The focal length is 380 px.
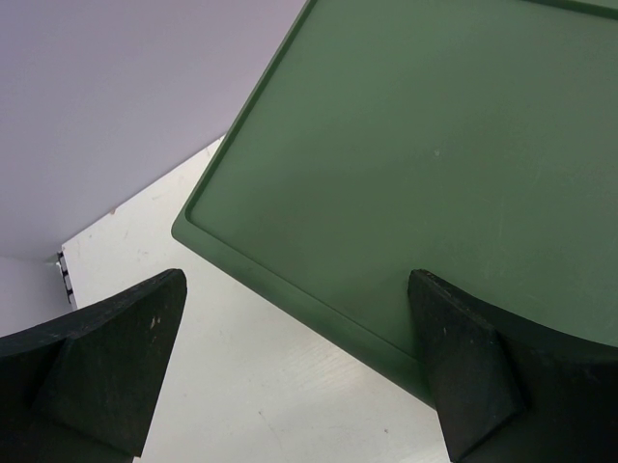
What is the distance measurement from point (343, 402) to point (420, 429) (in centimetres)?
7.1

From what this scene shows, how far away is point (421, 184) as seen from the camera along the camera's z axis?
0.534ft

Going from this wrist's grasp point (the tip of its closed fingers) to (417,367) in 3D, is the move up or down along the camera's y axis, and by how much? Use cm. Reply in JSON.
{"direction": "down", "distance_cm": 3.4}

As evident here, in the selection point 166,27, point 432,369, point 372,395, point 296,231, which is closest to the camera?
point 432,369

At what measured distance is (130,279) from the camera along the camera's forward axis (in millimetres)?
453

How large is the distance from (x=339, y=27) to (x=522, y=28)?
0.085 meters

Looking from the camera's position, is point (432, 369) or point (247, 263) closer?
point (432, 369)

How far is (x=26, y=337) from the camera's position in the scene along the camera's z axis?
82 mm

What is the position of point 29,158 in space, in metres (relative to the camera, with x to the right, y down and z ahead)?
(-0.271, -0.075, 0.359)

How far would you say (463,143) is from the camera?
0.161 m

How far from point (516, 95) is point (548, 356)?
0.442ft

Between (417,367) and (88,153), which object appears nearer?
(417,367)

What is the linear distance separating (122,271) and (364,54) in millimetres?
398

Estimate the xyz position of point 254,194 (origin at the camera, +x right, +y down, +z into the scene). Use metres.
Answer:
(-0.028, -0.021, 0.185)

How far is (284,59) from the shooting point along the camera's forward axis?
19.8cm

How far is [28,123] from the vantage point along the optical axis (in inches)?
12.95

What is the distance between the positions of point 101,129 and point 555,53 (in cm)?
37.5

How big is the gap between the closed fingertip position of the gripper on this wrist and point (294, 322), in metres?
0.243

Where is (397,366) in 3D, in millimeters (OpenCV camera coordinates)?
(34, 51, 148)

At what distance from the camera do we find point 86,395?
3.43 inches

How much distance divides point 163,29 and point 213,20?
0.143ft

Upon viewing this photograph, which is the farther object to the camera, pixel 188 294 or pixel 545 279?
pixel 188 294

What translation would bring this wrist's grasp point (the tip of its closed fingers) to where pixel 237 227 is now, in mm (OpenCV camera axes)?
(-30, -21, 34)

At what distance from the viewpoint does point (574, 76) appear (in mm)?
153

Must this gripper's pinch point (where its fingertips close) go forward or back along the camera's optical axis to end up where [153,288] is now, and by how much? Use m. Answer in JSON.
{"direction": "back", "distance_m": 0.027}

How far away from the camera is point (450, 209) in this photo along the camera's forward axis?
0.157 metres

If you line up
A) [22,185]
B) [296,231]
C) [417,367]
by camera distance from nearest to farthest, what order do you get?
[417,367] < [296,231] < [22,185]
